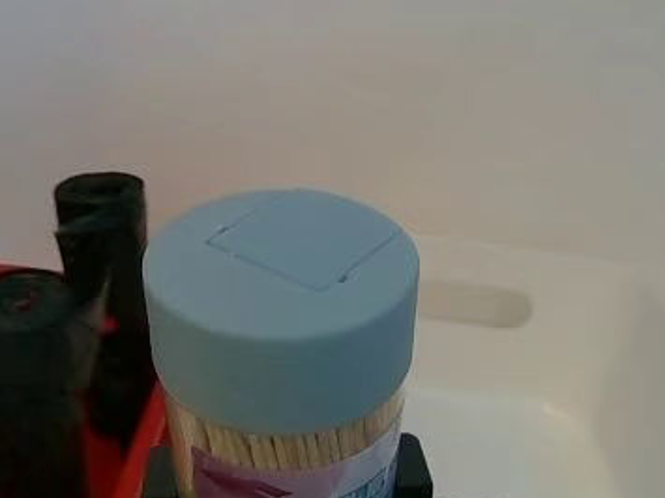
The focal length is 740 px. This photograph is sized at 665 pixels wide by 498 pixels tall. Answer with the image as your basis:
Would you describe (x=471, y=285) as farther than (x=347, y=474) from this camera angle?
Yes

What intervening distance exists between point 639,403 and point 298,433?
37.1 cm

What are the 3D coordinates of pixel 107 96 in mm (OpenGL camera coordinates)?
(-157, 107, -502)

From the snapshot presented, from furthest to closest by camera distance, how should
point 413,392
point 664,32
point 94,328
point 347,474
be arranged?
point 413,392, point 664,32, point 94,328, point 347,474

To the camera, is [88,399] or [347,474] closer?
[347,474]

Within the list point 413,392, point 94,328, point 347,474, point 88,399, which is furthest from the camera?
point 413,392

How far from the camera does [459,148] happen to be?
1.660 feet

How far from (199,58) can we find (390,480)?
396mm

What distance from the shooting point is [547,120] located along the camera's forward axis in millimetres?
493

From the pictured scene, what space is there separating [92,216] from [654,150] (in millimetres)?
360

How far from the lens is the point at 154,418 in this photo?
0.37 meters

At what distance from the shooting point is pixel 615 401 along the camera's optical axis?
46.4 cm

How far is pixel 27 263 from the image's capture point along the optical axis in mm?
579

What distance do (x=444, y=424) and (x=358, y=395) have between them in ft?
1.27

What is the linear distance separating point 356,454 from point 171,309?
41 mm

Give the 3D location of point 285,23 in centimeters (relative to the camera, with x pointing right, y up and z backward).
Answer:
(-3.1, 14.5, -47.1)

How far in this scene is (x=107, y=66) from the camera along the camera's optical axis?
492mm

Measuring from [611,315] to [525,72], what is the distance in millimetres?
161

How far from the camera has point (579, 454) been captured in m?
0.47

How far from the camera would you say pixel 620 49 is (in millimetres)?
468

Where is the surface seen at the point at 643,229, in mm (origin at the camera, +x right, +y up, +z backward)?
(212, 14, -526)

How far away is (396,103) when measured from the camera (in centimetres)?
49.3

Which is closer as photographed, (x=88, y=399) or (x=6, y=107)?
(x=88, y=399)
